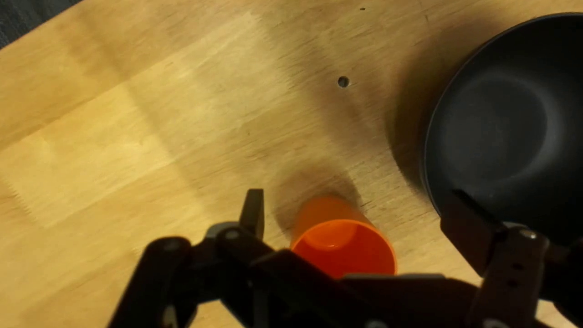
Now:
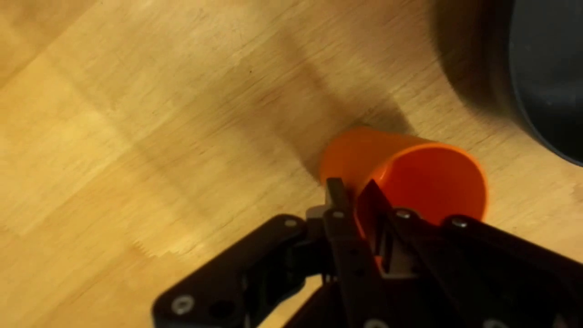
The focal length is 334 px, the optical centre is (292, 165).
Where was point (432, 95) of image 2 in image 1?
[384, 173]
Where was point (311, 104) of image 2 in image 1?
[290, 165]
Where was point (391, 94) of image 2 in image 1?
[353, 167]
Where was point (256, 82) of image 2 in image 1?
[251, 142]
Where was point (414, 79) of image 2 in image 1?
[371, 159]
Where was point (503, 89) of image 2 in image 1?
[422, 181]
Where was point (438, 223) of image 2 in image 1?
moved
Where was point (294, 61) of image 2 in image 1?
[282, 132]
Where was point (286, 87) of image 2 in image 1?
[273, 149]
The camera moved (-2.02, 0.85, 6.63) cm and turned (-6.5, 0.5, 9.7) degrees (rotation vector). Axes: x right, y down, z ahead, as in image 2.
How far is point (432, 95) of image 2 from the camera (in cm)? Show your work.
In image 1: (384, 173)
Lens distortion: small
Corrected for the turn = (384, 173) rotated by (6.5, -0.5, -9.7) degrees = (378, 120)
Parallax in x = 378 - 432 = -54 px
Pixels from centre = 378 - 292 = 86 px
Depth = (focal length × move right - pixels from centre × move ahead) / parallax = (334 × (-2.02) - 86 × 6.63) / (-54) = (-674.68 - 570.18) / (-54) = -1244.86 / (-54) = 23.1 cm
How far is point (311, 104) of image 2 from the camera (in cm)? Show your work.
In image 1: (290, 165)
Lens distortion: small
Corrected for the turn = (290, 165) rotated by (6.5, -0.5, -9.7) degrees = (284, 128)
Parallax in x = 284 - 311 = -27 px
Pixels from centre = 284 - 292 = -8 px
Depth = (focal length × move right - pixels from centre × move ahead) / parallax = (334 × (-2.02) - (-8) × 6.63) / (-27) = (-674.68 - (-53.04)) / (-27) = -621.64 / (-27) = 23.0 cm
